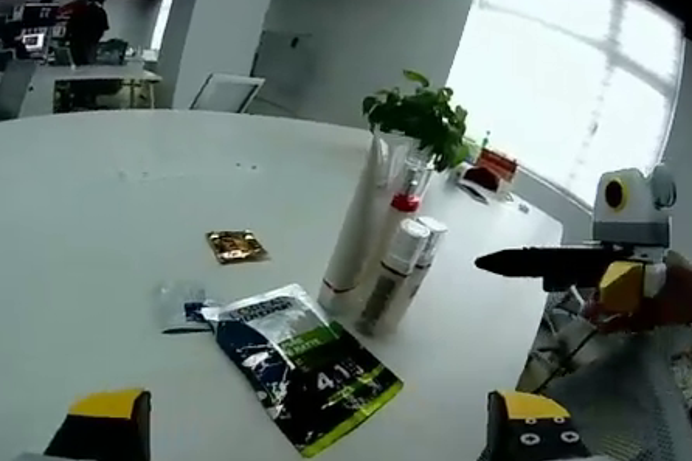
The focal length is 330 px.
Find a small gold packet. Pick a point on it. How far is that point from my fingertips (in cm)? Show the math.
Where the fingertips would meet: at (305, 375), depth ≈ 12.4 cm
Small gold packet: at (233, 246), depth ≈ 39.7 cm
Forward = object depth - fingertip depth = 39.7 - 12.4 = 27.3 cm
Right of the fingertips ≈ -9.4 cm
Down from the fingertips ≈ -5.4 cm
Distance = √(forward² + right² + down²) = √(27.3² + (-9.4)² + (-5.4)²) = 29.4 cm
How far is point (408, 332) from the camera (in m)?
0.347
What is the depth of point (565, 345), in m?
1.124
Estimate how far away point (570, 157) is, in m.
1.714
